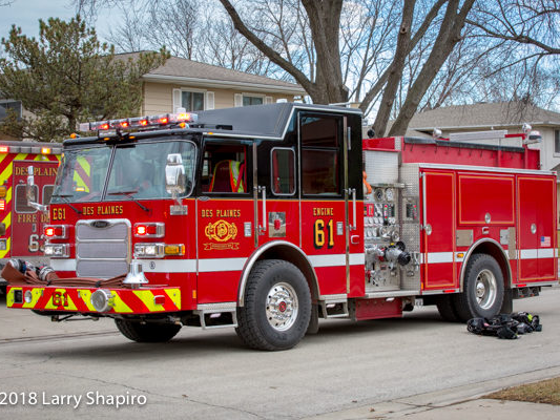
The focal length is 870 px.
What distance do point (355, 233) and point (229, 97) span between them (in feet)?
72.1

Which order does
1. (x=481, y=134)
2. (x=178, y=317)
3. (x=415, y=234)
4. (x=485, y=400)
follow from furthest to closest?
(x=481, y=134)
(x=415, y=234)
(x=178, y=317)
(x=485, y=400)

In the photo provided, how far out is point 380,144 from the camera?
12786mm

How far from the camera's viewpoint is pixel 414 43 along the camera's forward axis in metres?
19.8

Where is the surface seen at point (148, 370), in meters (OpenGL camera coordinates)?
(-1.39, -1.70, -9.25)

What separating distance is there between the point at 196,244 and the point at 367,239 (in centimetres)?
320

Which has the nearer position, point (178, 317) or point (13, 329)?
point (178, 317)

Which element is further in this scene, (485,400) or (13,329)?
(13,329)

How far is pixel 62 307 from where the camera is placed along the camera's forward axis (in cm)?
971

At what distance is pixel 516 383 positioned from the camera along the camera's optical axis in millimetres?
8435

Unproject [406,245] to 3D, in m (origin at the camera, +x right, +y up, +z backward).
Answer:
(1.82, -0.51, -12.53)

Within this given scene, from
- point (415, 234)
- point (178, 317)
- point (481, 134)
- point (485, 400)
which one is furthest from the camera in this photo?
point (481, 134)

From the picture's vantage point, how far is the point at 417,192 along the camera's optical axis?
495 inches

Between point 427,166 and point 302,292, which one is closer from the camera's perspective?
point 302,292

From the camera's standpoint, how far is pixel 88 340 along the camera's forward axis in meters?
12.3

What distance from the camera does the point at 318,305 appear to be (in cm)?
1124

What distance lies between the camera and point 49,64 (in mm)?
22532

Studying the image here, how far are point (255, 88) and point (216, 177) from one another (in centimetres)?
2370

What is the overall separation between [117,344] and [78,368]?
2252 millimetres

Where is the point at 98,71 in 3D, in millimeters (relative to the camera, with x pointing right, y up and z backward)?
(-4784, 3637, -22929)

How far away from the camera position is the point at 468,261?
13275mm

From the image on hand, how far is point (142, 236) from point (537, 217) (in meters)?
7.57

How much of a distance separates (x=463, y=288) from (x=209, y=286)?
16.1 feet
